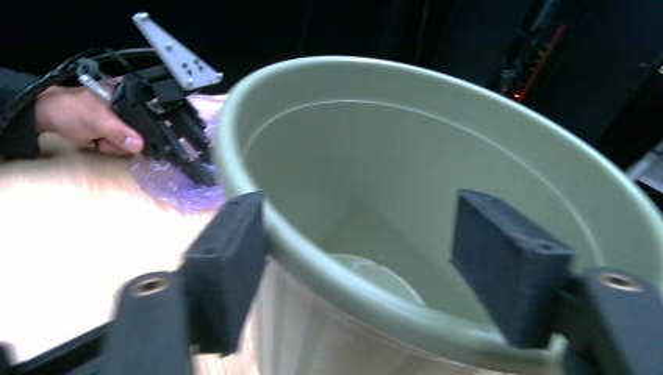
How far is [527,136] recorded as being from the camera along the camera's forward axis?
228 millimetres

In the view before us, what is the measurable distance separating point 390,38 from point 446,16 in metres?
0.246

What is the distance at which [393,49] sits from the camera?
1542 millimetres

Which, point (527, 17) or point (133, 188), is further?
point (527, 17)

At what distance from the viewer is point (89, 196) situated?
0.357 m

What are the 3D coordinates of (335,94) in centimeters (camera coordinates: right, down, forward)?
(0.3, -6.5, 23.9)

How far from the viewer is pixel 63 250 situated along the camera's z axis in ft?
0.995

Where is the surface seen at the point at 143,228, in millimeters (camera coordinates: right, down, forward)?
(-187, 42, 337)

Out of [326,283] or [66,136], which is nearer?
[326,283]

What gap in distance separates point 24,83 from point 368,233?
1.281 feet

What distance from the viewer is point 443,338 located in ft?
0.273

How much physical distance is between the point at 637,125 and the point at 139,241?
1.945m

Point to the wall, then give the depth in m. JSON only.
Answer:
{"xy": [391, 311], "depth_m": 0.086}

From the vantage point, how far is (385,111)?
0.253 meters

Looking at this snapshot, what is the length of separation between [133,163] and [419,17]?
1.383m

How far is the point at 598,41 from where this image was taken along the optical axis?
58.12 inches

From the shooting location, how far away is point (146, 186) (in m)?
0.378

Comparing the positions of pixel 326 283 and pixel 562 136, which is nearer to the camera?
pixel 326 283
